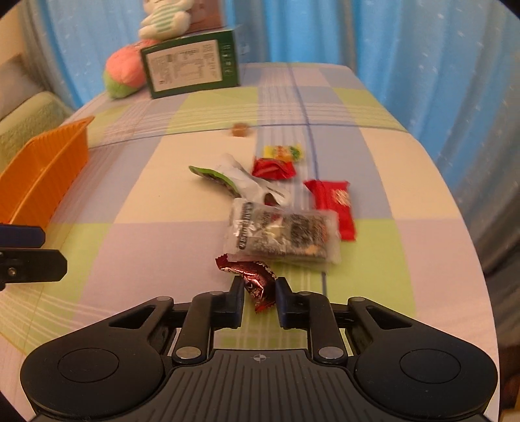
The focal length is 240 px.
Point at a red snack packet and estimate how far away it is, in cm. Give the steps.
Location: (271, 169)
Endpoints: (253, 167), (295, 171)
Size in the image = sqrt((295 - 253)^2 + (171 - 167)^2) = 42 px
Physical size: about 4.5 cm
Distance = focal length * physical size / size in the image = 240 * 4.5 / 42 = 25.7 cm
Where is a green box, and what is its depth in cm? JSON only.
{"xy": [199, 60], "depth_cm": 40.0}
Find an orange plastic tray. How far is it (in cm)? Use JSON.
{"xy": [57, 170], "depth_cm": 24.5}
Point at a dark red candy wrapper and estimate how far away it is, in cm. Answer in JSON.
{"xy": [259, 277], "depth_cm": 14.3}
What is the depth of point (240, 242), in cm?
17.5
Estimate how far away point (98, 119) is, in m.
0.443
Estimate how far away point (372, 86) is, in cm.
63.8
